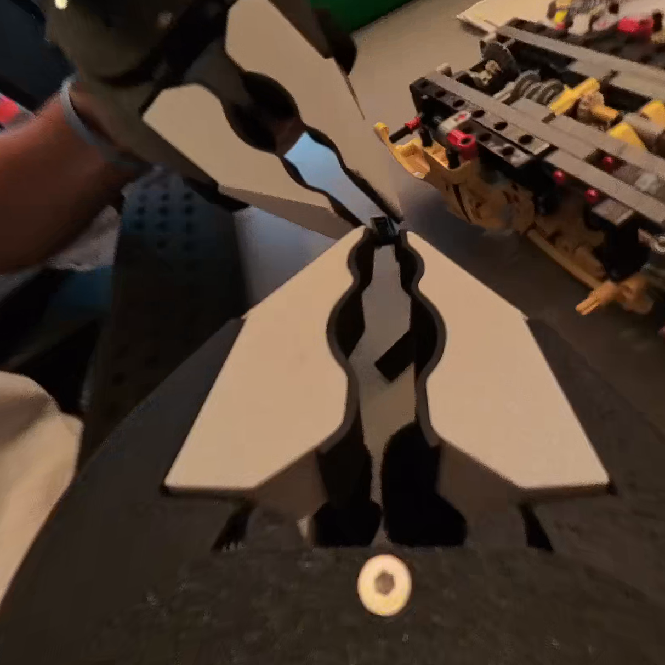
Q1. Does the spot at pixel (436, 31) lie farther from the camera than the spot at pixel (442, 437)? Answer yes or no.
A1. yes

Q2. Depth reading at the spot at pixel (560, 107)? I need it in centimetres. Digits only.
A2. 16.6

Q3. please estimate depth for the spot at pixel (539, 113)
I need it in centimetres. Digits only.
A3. 16.9

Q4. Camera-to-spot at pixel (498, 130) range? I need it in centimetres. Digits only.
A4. 17.7

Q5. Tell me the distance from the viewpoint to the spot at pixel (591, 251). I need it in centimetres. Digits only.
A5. 17.2

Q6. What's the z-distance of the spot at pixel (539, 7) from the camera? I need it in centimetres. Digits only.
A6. 32.4

